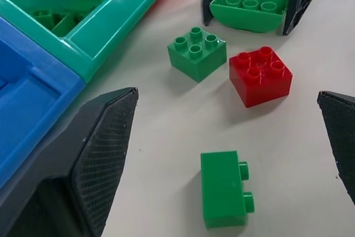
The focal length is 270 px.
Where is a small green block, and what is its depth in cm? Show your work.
Location: (224, 197)
Edge pixels: (224, 151), (229, 226)
Apparent size = sqrt((229 - 224)**2 + (226 - 151)**2) = 75 px
Physical size ~ 3.5 cm
Depth = focal length * physical size / apparent size = 270 * 3.5 / 75 = 12.6 cm
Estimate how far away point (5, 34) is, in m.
0.143
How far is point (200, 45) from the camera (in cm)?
20.3
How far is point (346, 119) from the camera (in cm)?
8.4
